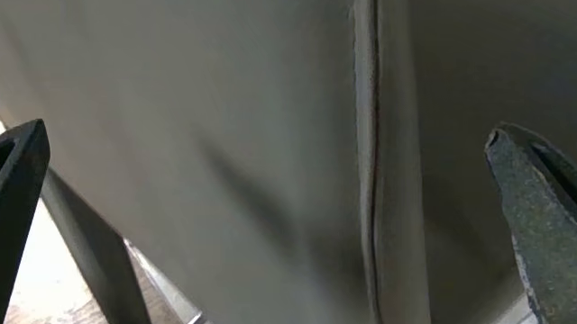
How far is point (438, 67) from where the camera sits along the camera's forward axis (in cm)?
35.6

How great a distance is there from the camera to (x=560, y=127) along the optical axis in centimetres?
32.0

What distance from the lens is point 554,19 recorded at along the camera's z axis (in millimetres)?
376

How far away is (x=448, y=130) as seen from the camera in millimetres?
325

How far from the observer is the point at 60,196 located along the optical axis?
50.3cm

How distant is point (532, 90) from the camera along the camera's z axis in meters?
0.337

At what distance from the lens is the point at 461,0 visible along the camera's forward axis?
0.397 meters

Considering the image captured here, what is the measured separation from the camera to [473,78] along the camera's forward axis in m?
0.347

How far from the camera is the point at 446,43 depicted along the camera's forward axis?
1.215 feet

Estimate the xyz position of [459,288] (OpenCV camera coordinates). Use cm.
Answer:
(7.6, 5.7, 27.2)
